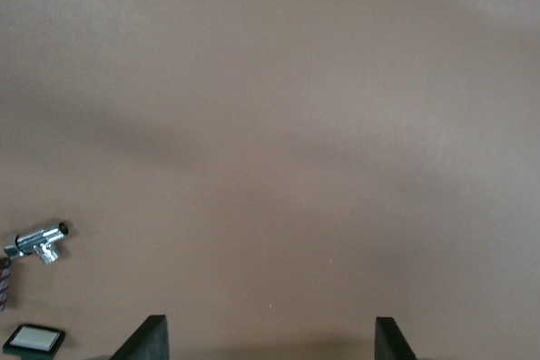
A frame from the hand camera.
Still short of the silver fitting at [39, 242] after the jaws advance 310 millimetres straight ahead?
no

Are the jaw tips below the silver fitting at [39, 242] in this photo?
Yes.

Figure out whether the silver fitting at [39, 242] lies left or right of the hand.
The silver fitting at [39, 242]? left.

